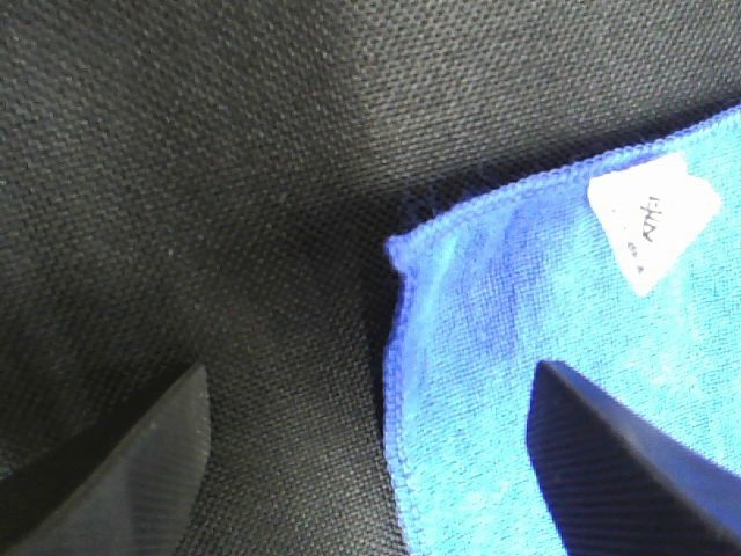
What advance is still needed to bring the fingertips level with the blue towel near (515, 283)? -> 2.1 centimetres
Is moving up or moving down in the wrist cam view what aims the gripper at the blue towel? -> up
